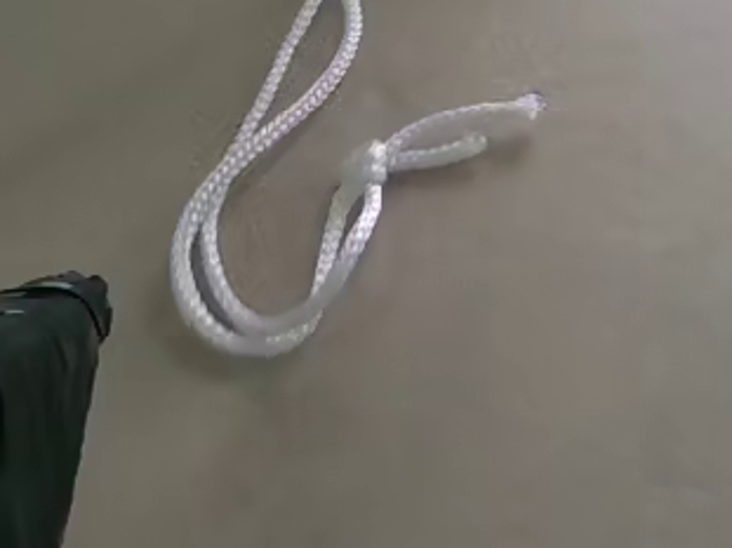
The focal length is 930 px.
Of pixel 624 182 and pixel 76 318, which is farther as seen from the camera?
pixel 624 182

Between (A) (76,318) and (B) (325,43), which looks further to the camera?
(B) (325,43)

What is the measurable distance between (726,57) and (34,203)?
12.9cm

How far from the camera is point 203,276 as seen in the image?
154 mm

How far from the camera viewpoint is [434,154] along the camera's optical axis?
0.16m

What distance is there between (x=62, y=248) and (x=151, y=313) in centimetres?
2.3

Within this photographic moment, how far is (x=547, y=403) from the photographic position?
0.14 meters

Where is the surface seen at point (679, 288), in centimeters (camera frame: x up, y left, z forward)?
(-0.2, -4.8, 14.5)

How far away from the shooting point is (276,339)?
5.80 inches

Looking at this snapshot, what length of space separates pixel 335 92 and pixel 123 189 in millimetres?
44

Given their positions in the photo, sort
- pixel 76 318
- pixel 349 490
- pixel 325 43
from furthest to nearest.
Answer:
pixel 325 43 > pixel 349 490 > pixel 76 318

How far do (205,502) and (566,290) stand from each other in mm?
63

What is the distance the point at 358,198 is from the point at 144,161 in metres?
0.04

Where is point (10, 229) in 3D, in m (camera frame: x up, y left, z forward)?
(0.008, 0.063, 0.163)

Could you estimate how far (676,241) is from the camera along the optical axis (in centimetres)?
15.0

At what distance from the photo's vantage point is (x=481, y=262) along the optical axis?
0.15 m

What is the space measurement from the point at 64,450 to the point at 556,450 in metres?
0.07

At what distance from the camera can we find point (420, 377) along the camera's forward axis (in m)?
0.14

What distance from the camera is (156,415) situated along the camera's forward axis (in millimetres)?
141

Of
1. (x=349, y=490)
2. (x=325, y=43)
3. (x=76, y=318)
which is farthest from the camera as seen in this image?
(x=325, y=43)

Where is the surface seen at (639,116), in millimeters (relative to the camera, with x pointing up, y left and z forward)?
(28, -48, 166)

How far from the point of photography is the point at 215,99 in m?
0.18

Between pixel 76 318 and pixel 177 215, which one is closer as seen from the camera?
pixel 76 318
